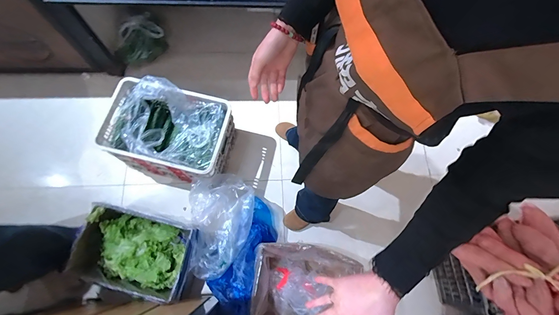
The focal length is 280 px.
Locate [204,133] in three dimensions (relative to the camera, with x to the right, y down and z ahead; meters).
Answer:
(-0.342, -0.108, 1.290)

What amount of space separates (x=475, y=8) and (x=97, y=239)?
1407 millimetres

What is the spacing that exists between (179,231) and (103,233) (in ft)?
0.986

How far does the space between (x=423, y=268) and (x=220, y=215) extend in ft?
3.194

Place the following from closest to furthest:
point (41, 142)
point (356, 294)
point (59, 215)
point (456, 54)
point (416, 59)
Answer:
1. point (456, 54)
2. point (416, 59)
3. point (356, 294)
4. point (59, 215)
5. point (41, 142)

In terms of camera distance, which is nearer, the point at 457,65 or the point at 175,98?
the point at 457,65

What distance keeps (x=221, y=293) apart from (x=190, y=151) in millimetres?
612

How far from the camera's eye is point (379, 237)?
1484 millimetres

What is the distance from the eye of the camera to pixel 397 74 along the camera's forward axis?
10.33 inches

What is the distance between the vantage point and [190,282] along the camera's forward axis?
4.369 feet

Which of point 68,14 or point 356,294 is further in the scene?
point 68,14

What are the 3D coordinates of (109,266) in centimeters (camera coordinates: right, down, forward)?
(-69.9, 44.8, 115.9)

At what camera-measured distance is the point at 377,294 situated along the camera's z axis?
451 millimetres

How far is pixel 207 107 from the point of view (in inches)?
53.13

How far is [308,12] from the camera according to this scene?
49.2cm

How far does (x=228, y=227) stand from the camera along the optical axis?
3.830ft

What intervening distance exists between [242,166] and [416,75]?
1.324 m

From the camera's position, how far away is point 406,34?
241 millimetres

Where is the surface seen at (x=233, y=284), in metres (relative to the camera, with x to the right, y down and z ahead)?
(-0.178, 0.498, 1.103)

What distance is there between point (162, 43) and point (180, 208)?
0.960 m

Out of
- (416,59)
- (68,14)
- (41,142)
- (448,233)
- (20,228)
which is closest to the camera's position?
(416,59)

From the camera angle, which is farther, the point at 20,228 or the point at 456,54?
the point at 20,228

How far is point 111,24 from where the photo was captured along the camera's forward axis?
1.549 metres
